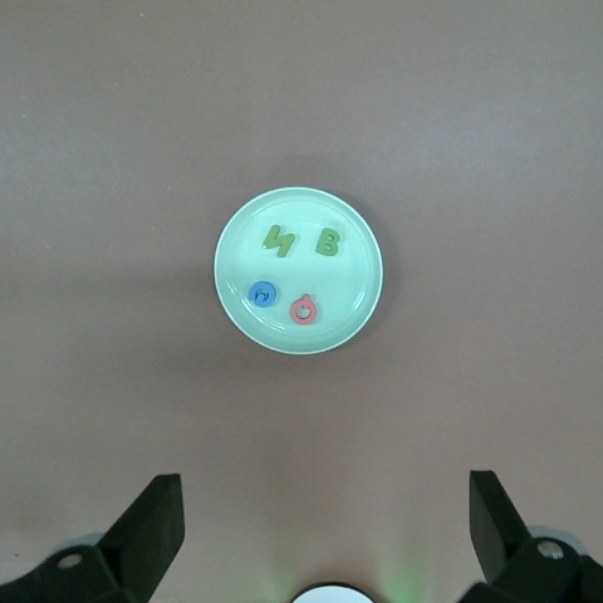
wrist image vertical delta from the gripper's centerline to the mint green plate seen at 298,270 = 4.9 cm up
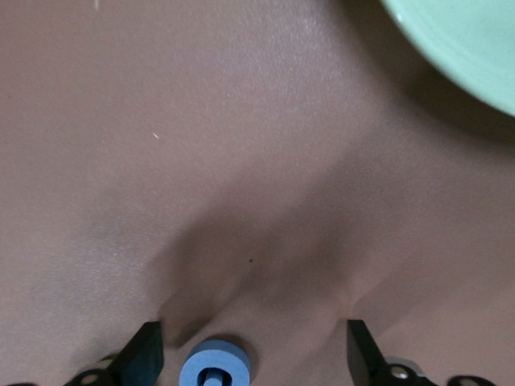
wrist image vertical delta from the gripper's centerline to the green plate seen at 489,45 = 12.3 cm up
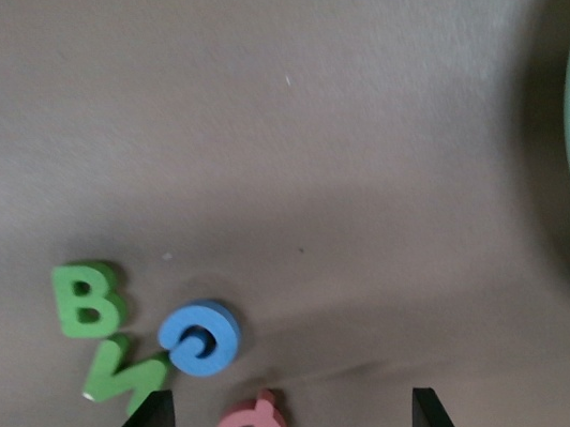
wrist image vertical delta from the gripper's centerline to the green letter seen at 93,311 = 3.0 cm up
